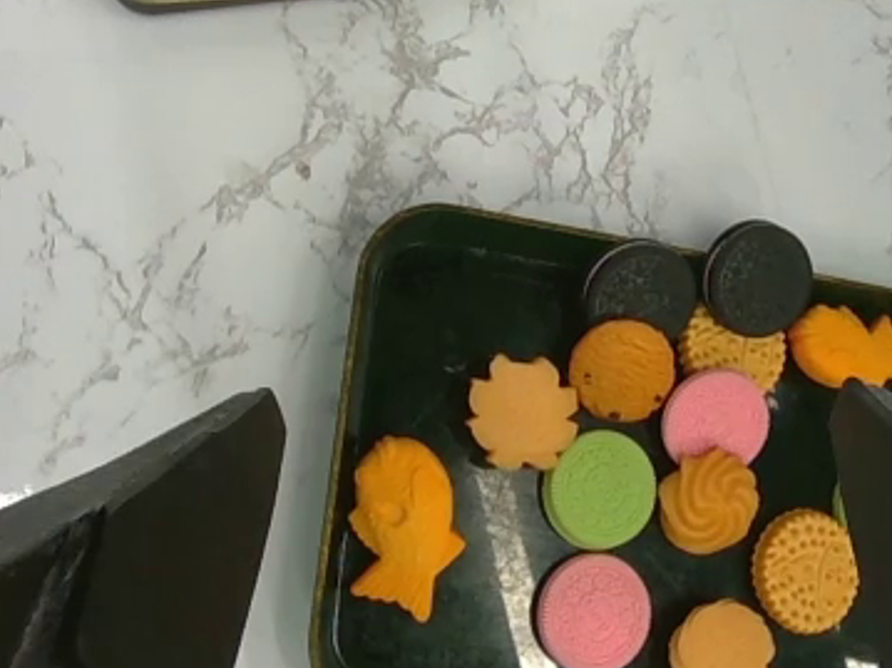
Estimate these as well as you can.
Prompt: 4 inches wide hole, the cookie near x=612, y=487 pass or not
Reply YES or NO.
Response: YES

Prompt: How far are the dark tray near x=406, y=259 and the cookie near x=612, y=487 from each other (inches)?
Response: 4.6 inches

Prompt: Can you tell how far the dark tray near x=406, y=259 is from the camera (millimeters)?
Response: 369 millimeters

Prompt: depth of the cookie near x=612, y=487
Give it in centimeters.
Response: 37.2 centimeters

